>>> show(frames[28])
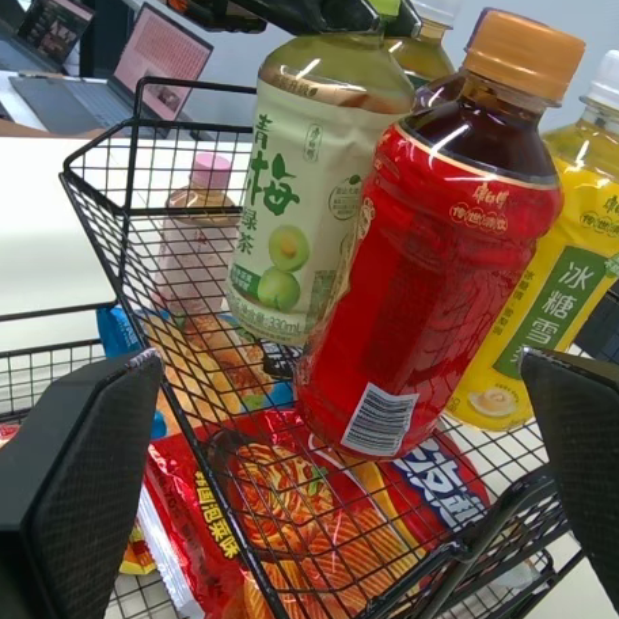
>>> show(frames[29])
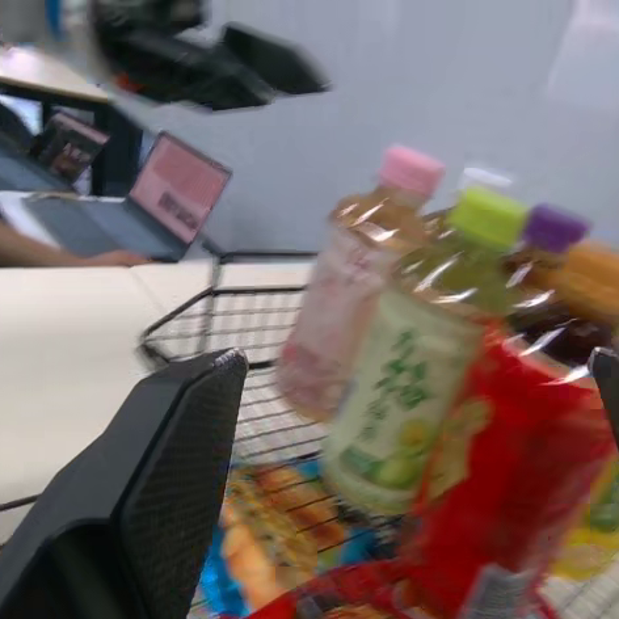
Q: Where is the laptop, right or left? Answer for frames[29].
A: Left.
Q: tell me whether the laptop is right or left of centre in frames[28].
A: Left.
